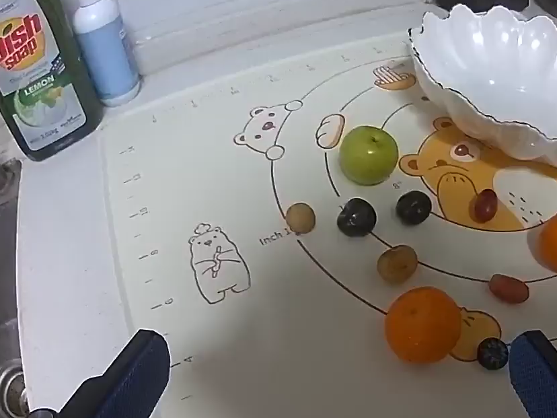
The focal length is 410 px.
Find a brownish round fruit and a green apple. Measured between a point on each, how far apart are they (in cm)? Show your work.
Brownish round fruit: pixel (397, 264), depth ≈ 27.6 cm
Green apple: pixel (368, 149), depth ≈ 32.6 cm
Offset across the image ≈ 8.7 cm
Depth offset = 32.6 − 27.6 = 5.0 cm
Distance = √(offset across the image² + depth offset²) = √(8.7² + 5.0²) = 10.0 cm
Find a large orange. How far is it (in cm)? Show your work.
Pixel: (424, 322)
Edge pixels: (384, 325), (461, 325)
Apparent size = 461 − 384 = 77 px
Physical size ≈ 4.7 cm
Depth = focal length × physical size / apparent size = 410 × 4.7 / 77 = 25.0 cm
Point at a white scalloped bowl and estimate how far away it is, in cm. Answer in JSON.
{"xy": [532, 91], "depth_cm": 45.4}
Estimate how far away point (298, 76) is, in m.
0.476
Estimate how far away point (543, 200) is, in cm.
34.3
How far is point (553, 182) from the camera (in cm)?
35.9
